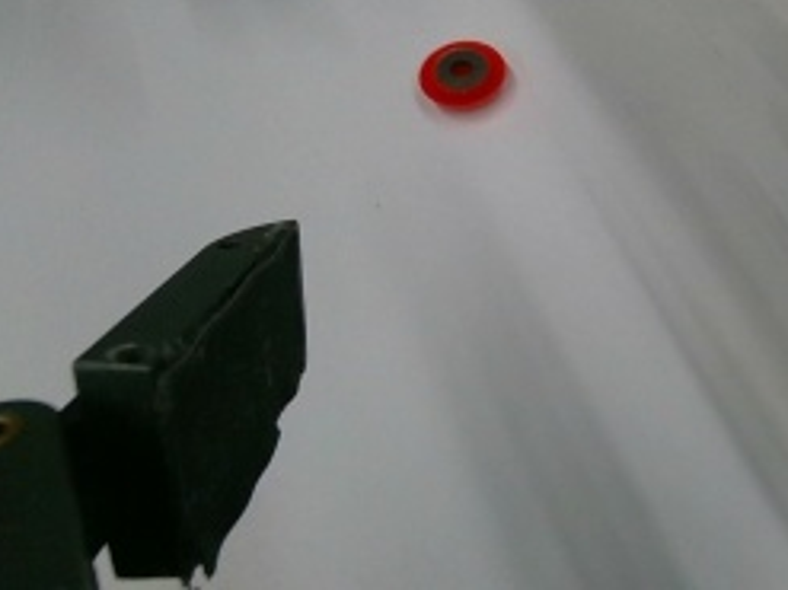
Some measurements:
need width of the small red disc 0.028 m
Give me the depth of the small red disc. 0.239 m
